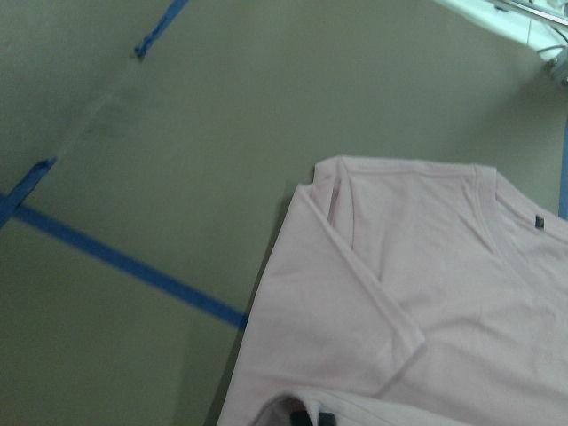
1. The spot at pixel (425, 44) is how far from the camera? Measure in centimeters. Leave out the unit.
43.0
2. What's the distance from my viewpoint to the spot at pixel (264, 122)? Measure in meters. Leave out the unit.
0.341
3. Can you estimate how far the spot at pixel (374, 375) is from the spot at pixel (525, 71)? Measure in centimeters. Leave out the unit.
38.1
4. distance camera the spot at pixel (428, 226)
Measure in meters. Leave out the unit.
0.339
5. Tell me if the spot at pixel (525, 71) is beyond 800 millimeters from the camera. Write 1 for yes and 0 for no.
0
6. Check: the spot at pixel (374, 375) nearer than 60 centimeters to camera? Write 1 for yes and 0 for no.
1
